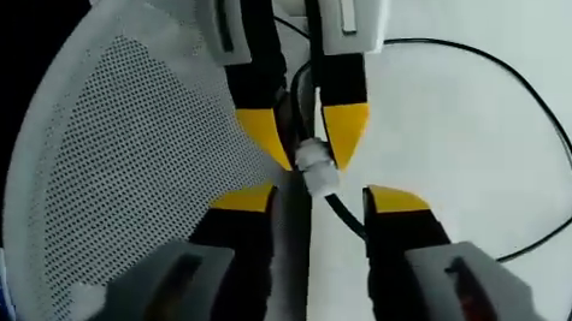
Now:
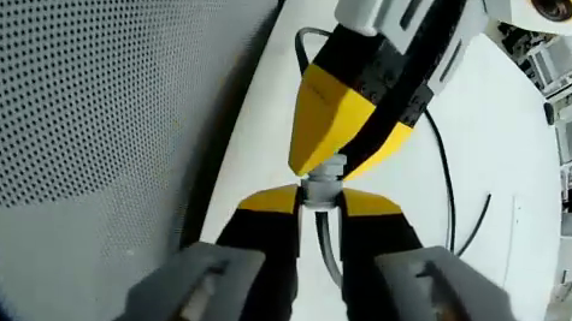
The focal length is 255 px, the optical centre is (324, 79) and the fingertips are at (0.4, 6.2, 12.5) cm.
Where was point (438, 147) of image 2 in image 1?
[522, 83]
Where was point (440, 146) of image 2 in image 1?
[523, 81]
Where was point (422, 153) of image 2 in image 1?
[506, 98]
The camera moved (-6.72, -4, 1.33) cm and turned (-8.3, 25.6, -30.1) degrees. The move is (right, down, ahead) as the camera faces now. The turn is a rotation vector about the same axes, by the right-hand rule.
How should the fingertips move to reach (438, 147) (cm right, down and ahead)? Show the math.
Match in image 1: (522, 83)
Lens distortion: too large to triangulate
Depth ≈ 33.4 cm
Right of the camera ≈ 16.7 cm
Down from the camera ≈ 9.9 cm
Offset = (right, down, depth) − fingertips = (16.7, 9.9, 33.4) − (0.4, 6.2, 12.5) = (16.3, 3.7, 20.9) cm
Between the fingers? no
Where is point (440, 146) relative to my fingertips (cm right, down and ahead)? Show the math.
Match in image 1: (523, 81)
Lens distortion: too large to triangulate
Depth ≈ 33.5 cm
Right of the camera ≈ 16.9 cm
Down from the camera ≈ 9.8 cm
Offset = (right, down, depth) − fingertips = (16.9, 9.8, 33.5) − (0.4, 6.2, 12.5) = (16.5, 3.6, 21.0) cm
Between the fingers? no
